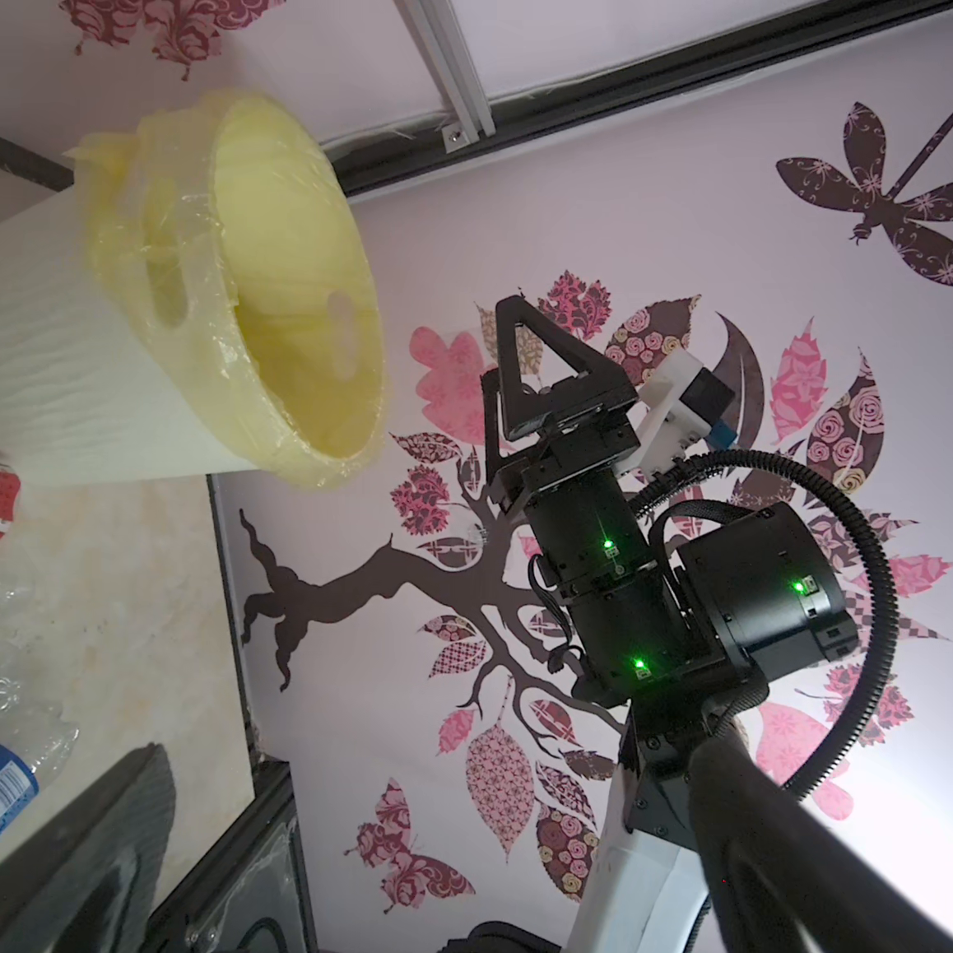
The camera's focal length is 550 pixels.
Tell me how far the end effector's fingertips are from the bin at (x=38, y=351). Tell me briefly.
The gap between the jaw tips and the bin at (x=38, y=351) is about 413 mm.
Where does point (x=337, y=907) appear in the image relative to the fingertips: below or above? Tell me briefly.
In the image, point (x=337, y=907) is below the fingertips.
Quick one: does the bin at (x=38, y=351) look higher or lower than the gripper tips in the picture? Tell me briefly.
The bin at (x=38, y=351) is higher in the picture.
